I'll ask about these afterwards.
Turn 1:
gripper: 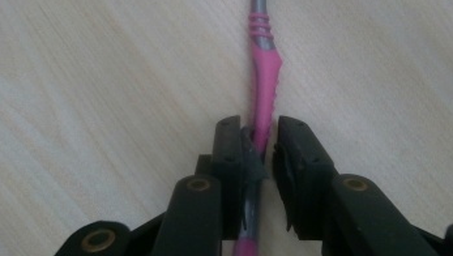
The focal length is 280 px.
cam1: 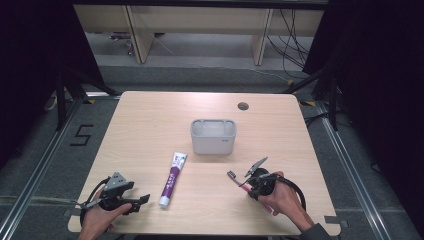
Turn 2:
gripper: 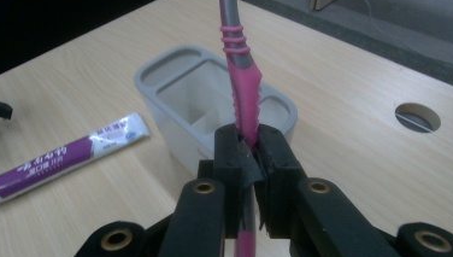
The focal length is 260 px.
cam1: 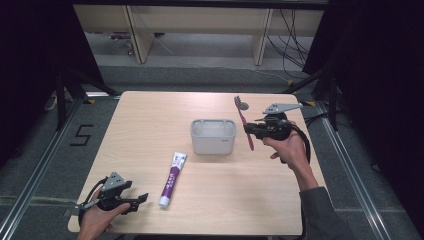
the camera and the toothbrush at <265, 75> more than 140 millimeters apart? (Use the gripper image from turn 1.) No.
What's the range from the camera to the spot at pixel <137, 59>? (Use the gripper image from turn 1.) 119 millimeters.
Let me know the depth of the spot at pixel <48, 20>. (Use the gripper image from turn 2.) 606 millimeters.
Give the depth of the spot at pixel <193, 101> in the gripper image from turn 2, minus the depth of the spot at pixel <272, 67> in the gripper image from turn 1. 196 millimeters.
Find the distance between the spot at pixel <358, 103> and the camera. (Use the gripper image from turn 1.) 117 millimeters.
